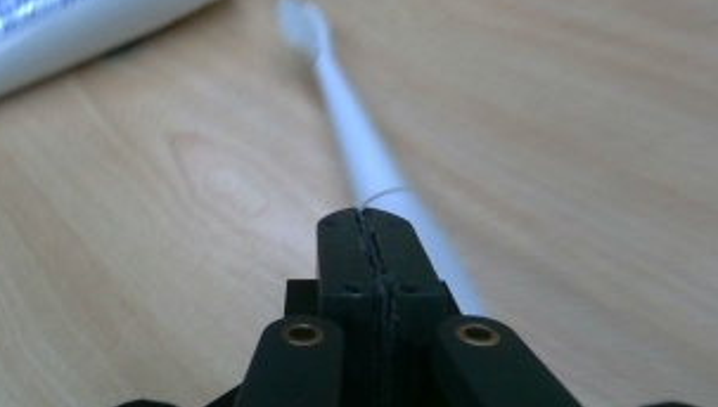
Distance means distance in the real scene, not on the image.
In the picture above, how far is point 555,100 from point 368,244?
0.336 feet

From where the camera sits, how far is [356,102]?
0.168 metres

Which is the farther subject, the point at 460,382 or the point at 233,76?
the point at 233,76

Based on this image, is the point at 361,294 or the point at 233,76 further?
the point at 233,76

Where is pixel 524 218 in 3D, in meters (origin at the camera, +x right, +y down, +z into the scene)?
(0.046, 0.004, 0.149)

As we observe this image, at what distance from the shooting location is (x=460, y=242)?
0.146 m

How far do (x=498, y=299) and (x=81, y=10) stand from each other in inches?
6.35

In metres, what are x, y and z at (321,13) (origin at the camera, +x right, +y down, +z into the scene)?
(-0.014, -0.070, 0.191)

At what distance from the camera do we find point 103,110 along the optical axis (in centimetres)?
17.7

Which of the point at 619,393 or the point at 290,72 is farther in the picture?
the point at 290,72

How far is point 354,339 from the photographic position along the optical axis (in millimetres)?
77

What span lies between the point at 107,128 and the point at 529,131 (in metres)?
0.140

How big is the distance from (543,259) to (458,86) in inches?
2.48

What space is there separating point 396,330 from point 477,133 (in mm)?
100

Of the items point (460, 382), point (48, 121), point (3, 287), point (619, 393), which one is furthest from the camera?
point (48, 121)

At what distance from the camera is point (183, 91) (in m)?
0.179

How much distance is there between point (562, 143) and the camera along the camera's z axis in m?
0.159

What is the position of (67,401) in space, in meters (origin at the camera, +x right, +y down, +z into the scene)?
(-0.079, 0.053, 0.131)

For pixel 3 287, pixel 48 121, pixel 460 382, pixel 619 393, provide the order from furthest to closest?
1. pixel 48 121
2. pixel 3 287
3. pixel 619 393
4. pixel 460 382

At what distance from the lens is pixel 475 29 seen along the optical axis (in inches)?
7.18

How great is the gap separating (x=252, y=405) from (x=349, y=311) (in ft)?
0.080

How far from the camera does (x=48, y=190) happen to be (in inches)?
6.43

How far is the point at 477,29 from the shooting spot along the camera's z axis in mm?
182
